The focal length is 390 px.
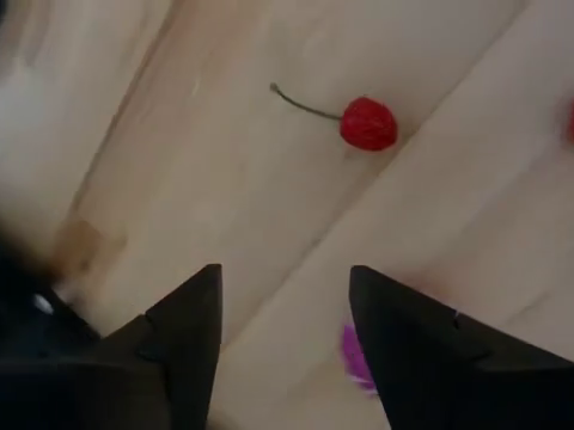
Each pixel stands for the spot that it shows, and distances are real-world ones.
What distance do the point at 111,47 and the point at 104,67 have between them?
0.013 m

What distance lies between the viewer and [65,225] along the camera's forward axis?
0.876ft

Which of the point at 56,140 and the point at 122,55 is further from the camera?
the point at 56,140

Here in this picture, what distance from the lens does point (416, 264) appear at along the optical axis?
0.709ft

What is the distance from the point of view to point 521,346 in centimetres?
6.7

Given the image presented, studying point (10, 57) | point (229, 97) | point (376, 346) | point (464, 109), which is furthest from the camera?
point (10, 57)

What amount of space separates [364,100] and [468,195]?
0.070 metres

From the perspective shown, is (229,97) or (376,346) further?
(229,97)

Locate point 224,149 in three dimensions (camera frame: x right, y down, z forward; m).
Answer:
(-0.037, -0.038, 0.222)

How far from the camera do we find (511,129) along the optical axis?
0.188 meters

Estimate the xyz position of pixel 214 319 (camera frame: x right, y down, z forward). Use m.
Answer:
(-0.017, 0.025, 0.091)

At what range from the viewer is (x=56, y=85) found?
237 mm

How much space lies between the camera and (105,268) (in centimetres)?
26.9

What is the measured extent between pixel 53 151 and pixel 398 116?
22.3 centimetres

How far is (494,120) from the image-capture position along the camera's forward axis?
0.188m

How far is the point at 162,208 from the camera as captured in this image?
9.59 inches

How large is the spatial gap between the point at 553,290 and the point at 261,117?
0.567ft

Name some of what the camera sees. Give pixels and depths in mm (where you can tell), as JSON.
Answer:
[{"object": "stemmed cherry", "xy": [366, 123], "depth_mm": 188}, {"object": "purple ball", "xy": [353, 356]}]
